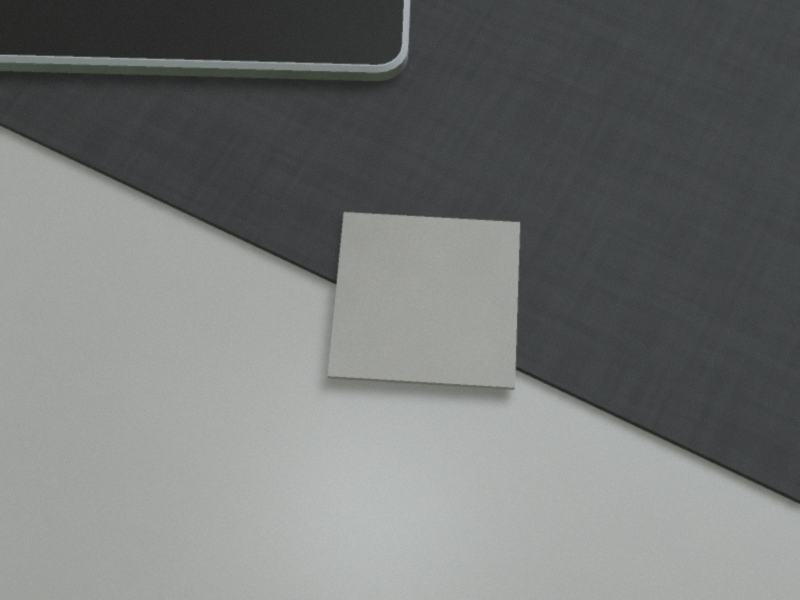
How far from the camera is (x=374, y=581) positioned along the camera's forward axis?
0.35 meters

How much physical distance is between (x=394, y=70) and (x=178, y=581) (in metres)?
0.18

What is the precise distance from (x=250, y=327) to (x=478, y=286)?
0.07 metres

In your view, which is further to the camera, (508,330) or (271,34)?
(271,34)

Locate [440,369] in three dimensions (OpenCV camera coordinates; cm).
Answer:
(1.2, 2.1, 37.7)

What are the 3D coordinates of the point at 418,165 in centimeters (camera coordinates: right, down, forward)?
(0.6, -4.4, 41.0)

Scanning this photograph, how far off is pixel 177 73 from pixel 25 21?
2.19 inches

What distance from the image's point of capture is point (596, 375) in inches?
14.89

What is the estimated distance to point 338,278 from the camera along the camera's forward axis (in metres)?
0.39

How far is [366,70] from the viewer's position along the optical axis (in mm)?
417

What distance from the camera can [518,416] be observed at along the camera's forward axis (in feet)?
1.23

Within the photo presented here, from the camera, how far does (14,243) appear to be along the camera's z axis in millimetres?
401

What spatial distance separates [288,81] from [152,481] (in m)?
0.14

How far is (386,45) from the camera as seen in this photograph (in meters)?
0.42

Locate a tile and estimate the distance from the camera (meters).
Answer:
[426,301], 0.386 meters

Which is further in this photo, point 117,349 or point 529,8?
point 529,8

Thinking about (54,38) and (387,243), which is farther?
(54,38)

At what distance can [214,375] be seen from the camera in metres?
0.38
